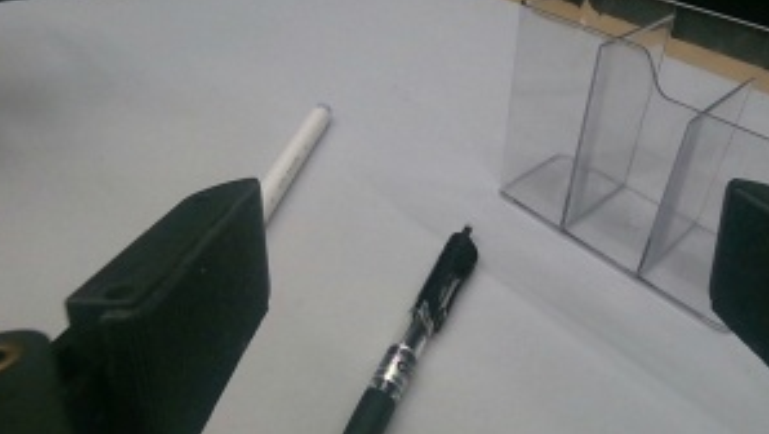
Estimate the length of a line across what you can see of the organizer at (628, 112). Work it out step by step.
True size ≈ 11.4 cm
Edges: (581, 241), (723, 16)
Size in the image = √((723 - 581)² + (241 - 16)²) = 266 px
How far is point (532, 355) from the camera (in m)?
0.212
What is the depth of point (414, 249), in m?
0.257
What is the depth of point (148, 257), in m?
0.069
